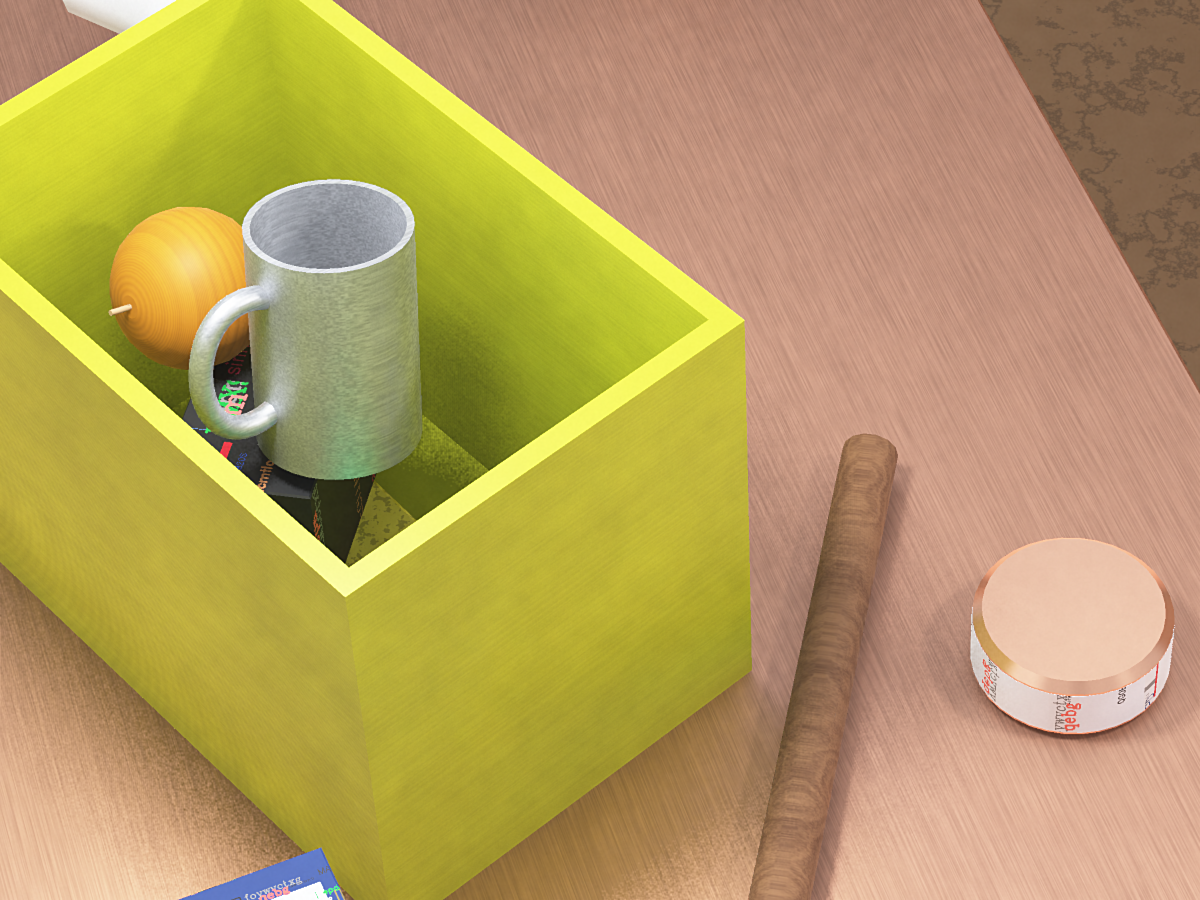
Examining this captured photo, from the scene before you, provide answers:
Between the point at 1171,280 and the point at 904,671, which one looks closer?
the point at 904,671

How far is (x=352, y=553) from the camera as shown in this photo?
5.677ft

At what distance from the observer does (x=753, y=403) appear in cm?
182.1

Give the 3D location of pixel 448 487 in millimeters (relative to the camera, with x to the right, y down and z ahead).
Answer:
(-68, 17, 1791)

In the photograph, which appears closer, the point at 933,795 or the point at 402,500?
the point at 933,795

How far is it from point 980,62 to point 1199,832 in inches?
18.38

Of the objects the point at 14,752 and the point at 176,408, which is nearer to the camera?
the point at 14,752

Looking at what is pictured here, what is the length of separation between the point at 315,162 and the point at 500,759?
0.302m

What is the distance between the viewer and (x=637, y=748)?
1690 millimetres

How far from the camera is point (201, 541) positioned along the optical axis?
1560mm

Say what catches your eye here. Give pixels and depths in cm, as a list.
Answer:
- can (1071,635): 168.1 cm

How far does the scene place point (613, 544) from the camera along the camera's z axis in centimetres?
158.2

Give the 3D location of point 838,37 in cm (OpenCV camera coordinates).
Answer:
(11.7, -20.3, 197.7)

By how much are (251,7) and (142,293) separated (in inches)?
5.42

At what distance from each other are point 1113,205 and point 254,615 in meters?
1.579

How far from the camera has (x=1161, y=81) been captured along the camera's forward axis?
122.62 inches

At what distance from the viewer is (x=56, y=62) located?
78.30 inches

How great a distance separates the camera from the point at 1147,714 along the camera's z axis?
1.696 meters
